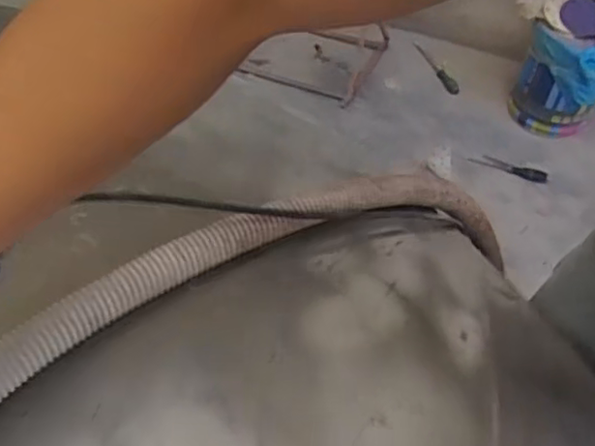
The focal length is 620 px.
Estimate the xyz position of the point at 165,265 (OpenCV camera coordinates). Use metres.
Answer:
(-0.107, 0.035, 0.504)

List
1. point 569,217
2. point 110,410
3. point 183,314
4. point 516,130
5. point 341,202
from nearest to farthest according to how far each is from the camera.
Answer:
point 110,410
point 183,314
point 341,202
point 569,217
point 516,130

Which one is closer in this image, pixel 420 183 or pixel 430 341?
pixel 430 341

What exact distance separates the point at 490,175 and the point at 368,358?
1.439 m

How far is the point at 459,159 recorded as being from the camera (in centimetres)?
184.0

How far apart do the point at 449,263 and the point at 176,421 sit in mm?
308

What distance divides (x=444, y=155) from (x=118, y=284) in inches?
59.09

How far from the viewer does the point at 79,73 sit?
0.259 m

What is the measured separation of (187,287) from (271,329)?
3.14 inches

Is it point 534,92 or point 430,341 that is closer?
point 430,341

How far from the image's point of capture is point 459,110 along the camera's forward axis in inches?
78.95

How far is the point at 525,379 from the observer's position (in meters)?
0.536

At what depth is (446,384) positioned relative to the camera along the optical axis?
499 millimetres

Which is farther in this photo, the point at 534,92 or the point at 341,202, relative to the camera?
the point at 534,92

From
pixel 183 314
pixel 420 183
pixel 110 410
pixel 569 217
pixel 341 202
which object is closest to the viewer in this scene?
pixel 110 410

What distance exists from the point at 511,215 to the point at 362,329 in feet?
4.595

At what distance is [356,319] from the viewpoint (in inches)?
20.89

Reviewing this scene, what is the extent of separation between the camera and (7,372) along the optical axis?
0.430 metres

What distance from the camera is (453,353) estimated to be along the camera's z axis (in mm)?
529

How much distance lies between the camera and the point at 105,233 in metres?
0.553

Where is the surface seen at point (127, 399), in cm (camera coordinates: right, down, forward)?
(-12.5, 13.0, 45.4)

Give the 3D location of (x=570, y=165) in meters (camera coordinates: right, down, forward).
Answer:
(0.784, -0.164, 1.771)

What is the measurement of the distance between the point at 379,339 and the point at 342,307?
0.043 meters
